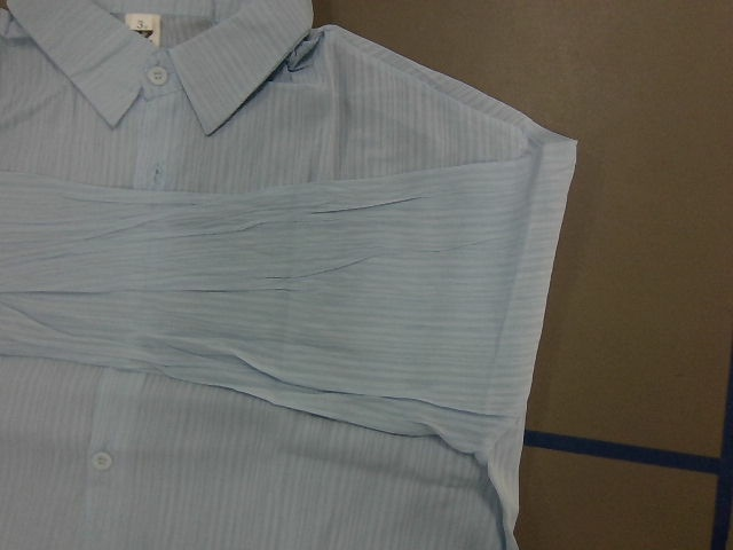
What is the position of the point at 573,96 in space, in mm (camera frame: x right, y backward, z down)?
(134, -345, -115)

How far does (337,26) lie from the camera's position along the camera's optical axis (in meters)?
0.353

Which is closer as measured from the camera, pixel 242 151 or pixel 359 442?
pixel 359 442

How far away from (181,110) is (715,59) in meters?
0.353

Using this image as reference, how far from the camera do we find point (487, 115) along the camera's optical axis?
344 millimetres

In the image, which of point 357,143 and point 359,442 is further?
point 357,143

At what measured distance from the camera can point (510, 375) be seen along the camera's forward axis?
32.1cm

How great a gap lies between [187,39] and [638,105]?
11.94 inches

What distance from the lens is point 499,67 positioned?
34.9 centimetres

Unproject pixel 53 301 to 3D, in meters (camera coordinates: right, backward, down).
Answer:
(-0.206, -0.347, 0.019)

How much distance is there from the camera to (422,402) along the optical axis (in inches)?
12.83

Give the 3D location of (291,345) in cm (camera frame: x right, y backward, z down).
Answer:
(-4.9, -33.7, 4.6)

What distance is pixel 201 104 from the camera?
35.4cm

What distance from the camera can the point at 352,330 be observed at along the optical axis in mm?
336

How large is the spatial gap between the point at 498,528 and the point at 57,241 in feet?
1.100

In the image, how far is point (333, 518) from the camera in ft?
1.064

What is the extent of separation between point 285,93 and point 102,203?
142mm

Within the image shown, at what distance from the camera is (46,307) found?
0.346 m

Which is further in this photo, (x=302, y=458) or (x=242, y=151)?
(x=242, y=151)

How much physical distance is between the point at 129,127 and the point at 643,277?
349 millimetres

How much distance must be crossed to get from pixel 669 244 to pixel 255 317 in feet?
0.874
